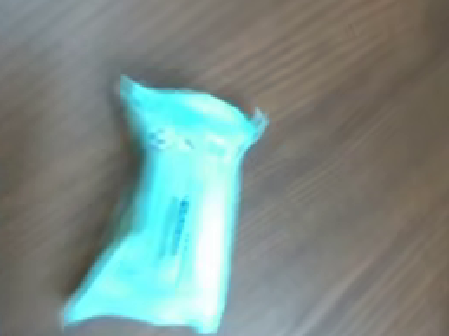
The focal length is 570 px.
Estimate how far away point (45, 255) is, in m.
0.295
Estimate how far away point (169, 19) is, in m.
0.308
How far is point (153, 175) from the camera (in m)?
0.285
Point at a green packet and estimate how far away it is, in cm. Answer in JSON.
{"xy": [155, 283], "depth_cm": 29.4}
